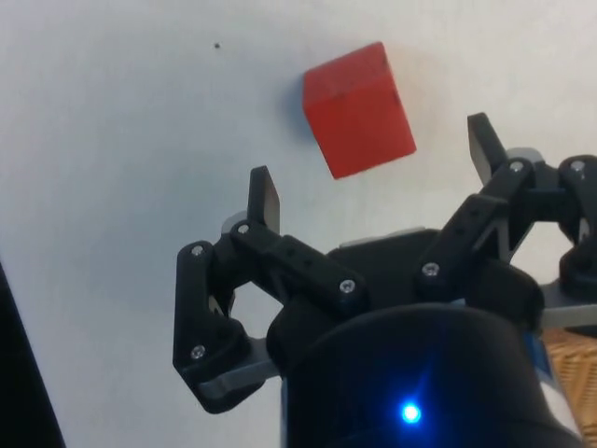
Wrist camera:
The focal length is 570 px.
How wide is the red cube seen at 353,109, so I know how far to open the claw? (Unit: mm) 47 mm
Which is nearer to us in this shot, the wicker basket seen at 573,352 or the red cube seen at 353,109? The red cube
